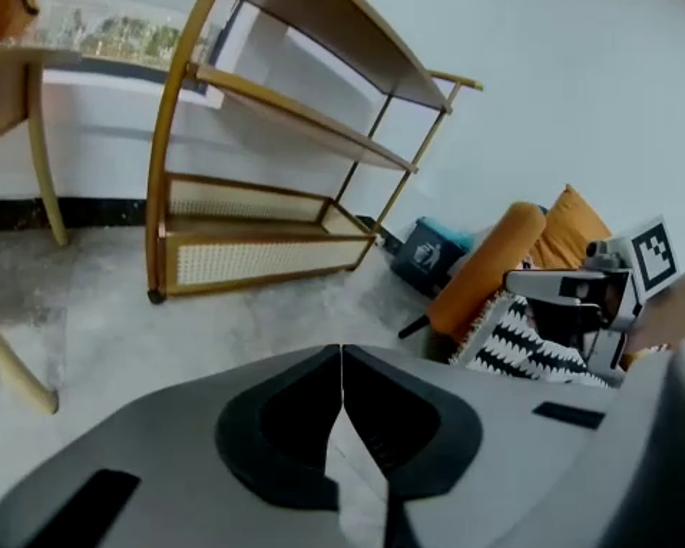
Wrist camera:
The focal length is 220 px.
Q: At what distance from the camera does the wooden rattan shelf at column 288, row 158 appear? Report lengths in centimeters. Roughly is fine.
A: ~65cm.
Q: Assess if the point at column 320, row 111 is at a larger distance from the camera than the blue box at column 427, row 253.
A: No.
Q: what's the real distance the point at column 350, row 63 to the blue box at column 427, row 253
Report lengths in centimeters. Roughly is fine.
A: ~79cm.
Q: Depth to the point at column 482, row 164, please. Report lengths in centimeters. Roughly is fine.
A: ~88cm.
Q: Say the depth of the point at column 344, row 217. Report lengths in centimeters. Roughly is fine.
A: ~84cm.
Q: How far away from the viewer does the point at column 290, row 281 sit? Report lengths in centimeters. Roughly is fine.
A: ~66cm.
